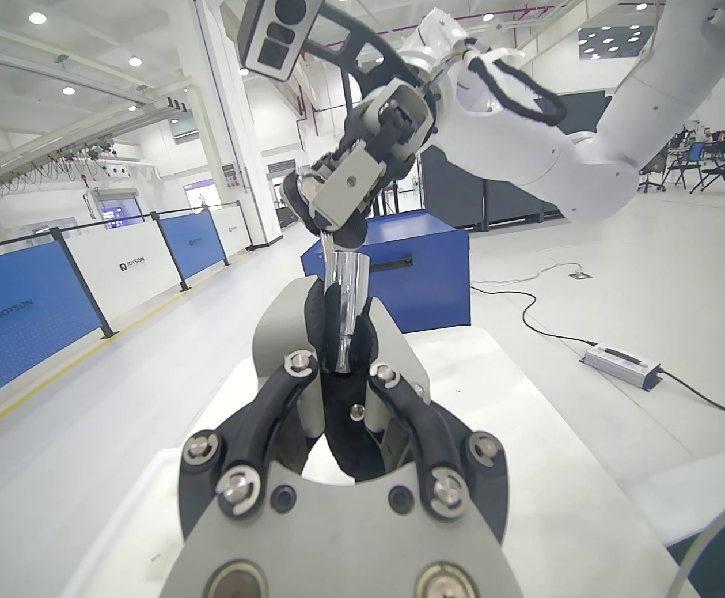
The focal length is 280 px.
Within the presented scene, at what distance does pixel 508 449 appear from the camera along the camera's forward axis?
1.154 feet

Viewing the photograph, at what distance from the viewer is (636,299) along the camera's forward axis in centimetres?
179.3

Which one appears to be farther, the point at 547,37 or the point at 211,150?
the point at 547,37

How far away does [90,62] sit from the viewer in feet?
11.48

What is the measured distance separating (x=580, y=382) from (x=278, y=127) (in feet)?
27.82

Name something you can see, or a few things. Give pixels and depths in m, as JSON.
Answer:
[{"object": "chrome lock cylinder", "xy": [346, 284], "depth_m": 0.129}]

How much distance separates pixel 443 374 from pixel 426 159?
401.8cm

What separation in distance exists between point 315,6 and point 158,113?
22.079 feet

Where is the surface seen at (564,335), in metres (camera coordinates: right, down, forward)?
(1.147, 0.204, 1.580)

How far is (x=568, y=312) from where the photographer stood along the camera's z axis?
1792 mm

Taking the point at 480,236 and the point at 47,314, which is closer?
the point at 47,314

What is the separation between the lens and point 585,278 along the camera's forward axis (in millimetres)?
2196

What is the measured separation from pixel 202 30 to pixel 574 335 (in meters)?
6.27

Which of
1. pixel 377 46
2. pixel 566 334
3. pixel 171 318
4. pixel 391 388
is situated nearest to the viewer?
pixel 391 388

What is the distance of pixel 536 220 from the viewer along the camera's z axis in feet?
13.42

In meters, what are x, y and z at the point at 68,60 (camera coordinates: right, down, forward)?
(-4.216, -3.472, 3.259)

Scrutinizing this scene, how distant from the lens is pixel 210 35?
3987 mm

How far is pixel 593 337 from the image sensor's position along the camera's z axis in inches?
59.64
